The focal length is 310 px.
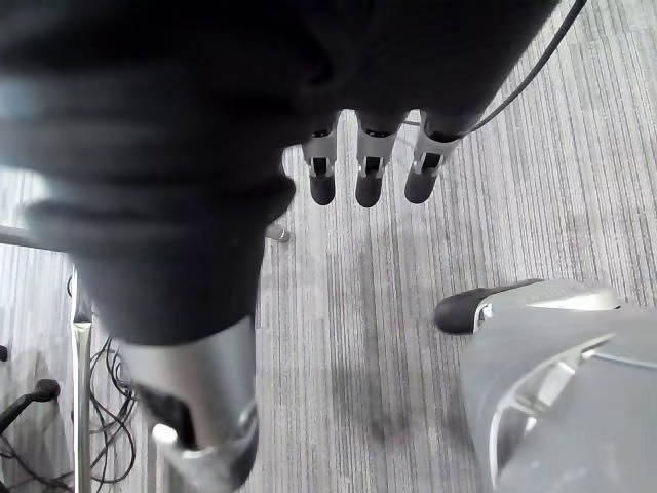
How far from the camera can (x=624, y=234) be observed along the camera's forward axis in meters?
0.49

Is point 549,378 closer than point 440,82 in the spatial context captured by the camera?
No

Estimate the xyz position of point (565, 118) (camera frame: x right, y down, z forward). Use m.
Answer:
(0.419, -0.237, 0.531)

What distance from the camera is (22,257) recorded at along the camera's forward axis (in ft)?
3.34

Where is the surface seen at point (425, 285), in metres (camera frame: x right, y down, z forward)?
(0.198, 0.052, 0.585)

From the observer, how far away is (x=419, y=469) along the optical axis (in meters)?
0.55

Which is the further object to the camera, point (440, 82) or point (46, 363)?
point (46, 363)

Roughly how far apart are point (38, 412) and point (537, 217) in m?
1.35

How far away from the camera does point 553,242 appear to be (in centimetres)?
52.1

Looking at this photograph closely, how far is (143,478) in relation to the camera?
0.74 metres

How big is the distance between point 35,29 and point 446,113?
7.8cm

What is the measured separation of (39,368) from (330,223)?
972 mm

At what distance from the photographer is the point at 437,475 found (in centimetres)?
54.0

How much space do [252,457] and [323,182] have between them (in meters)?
0.13

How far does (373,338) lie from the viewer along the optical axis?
1.987 ft

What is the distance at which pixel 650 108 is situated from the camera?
19.14 inches

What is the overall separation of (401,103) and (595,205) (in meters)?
0.61

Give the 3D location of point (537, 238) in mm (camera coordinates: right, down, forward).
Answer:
(369, -31, 530)

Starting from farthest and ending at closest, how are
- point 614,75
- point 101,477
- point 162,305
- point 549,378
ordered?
1. point 101,477
2. point 614,75
3. point 549,378
4. point 162,305

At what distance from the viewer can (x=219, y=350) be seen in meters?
0.07

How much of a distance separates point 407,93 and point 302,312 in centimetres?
61.5

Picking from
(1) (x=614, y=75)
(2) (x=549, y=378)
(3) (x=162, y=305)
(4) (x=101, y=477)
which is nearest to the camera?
(3) (x=162, y=305)

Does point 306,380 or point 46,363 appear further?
point 46,363
